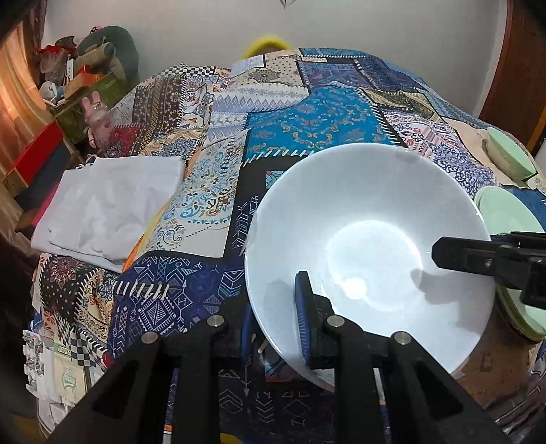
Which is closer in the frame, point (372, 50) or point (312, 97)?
point (312, 97)

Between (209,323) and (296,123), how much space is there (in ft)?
0.945

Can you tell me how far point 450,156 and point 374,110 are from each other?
0.501 ft

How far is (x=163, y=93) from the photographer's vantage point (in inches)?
24.38

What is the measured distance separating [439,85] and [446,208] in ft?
6.984

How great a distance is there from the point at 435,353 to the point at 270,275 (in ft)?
0.365

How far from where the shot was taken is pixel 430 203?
12.9cm

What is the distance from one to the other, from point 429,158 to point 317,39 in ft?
4.584

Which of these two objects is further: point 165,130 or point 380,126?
point 165,130

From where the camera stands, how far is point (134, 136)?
1.967 feet

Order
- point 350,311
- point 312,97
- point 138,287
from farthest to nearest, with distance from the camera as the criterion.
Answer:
point 312,97
point 138,287
point 350,311

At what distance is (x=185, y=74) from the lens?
639 millimetres

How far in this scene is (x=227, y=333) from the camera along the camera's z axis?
7.5cm

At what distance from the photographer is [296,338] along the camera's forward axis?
9.6 centimetres

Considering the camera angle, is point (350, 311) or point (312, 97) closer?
point (350, 311)

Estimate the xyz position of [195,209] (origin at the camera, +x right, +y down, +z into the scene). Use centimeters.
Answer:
(-8.7, -1.4, 23.7)

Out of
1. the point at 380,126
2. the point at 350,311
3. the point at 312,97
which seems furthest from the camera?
the point at 312,97

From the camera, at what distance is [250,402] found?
106 millimetres

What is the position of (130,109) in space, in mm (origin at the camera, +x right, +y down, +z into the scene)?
(-505, -395, 583)

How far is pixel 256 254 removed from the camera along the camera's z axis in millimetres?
111

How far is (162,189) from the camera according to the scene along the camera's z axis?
1.351 feet

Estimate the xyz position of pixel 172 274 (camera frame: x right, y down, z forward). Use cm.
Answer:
(-8.3, 4.3, 16.5)

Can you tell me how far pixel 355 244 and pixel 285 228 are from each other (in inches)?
2.23
